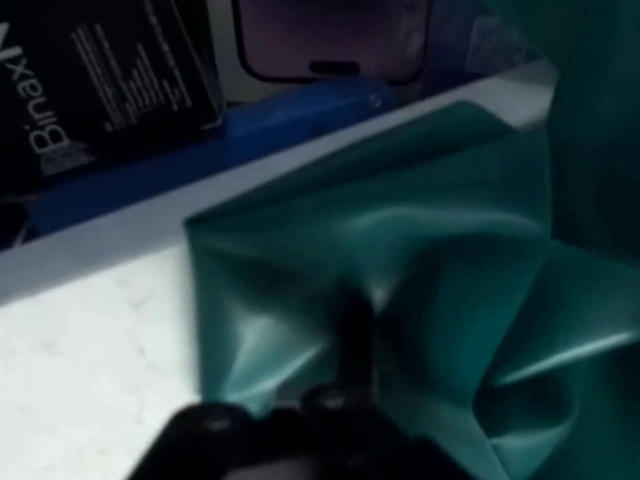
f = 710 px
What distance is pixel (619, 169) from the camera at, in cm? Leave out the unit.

13.8

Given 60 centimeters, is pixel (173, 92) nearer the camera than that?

Yes

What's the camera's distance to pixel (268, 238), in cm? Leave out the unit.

14.5

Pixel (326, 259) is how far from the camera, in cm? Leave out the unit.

14.5

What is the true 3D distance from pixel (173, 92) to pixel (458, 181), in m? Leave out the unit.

0.160

